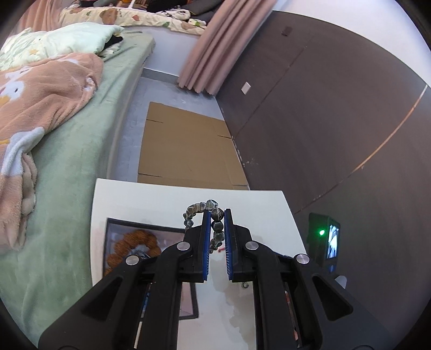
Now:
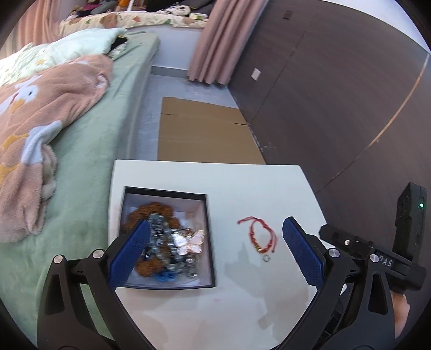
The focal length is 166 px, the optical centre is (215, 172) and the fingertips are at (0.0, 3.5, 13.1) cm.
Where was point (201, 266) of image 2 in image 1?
[184, 296]
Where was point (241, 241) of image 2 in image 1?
[222, 270]
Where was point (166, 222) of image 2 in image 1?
[149, 252]
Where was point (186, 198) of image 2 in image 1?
[169, 231]
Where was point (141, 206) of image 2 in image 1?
[126, 234]
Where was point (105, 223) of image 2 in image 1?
[87, 245]
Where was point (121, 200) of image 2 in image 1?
[104, 226]
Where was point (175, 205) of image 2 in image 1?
[157, 234]
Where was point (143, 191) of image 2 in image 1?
[125, 222]
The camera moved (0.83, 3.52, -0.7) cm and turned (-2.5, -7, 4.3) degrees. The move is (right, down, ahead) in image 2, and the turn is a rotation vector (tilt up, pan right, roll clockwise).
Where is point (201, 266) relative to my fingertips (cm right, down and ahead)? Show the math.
Same point in image 1: (184, 296)
Lens distortion: too large to triangulate
Depth ≈ 18.3 cm
Right of the camera ≈ -1.7 cm
Down from the camera ≈ 11.7 cm
Offset = (right, down, depth) - fingertips = (-1.7, 11.7, 18.3) - (0.0, 3.5, 13.1) = (-1.7, 8.2, 5.2) cm
Would the fingertips close on that exact spot? no
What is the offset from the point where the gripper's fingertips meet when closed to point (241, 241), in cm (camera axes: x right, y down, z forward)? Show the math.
Same point in image 1: (222, 270)
Lens distortion: too large to triangulate
Depth ≈ 25.1 cm
Right of the camera ≈ 4.2 cm
Down from the camera ≈ 11.2 cm
Offset = (right, down, depth) - fingertips = (4.2, 11.2, 25.1) - (0.0, 3.5, 13.1) = (4.2, 7.7, 12.0) cm
Would the fingertips close on that exact spot? no
